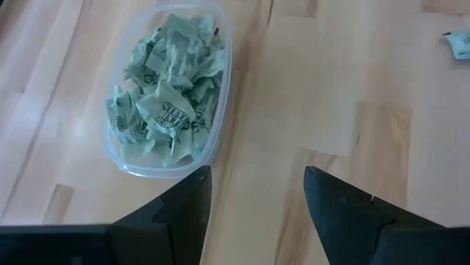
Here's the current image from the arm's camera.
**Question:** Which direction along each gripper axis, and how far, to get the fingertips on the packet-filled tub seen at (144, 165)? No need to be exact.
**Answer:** 0.08 m left, 0.03 m down, 0.06 m forward

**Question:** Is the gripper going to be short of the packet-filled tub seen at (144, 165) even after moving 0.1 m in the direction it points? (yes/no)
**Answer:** no

